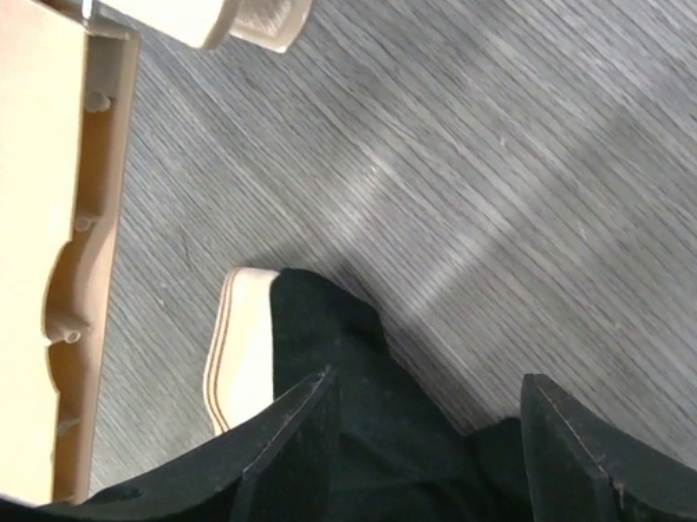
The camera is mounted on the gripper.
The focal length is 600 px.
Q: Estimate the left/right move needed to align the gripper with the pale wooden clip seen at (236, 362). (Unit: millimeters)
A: 71 mm to the left
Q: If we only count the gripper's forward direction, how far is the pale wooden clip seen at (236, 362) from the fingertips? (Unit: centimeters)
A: roughly 4.5 cm
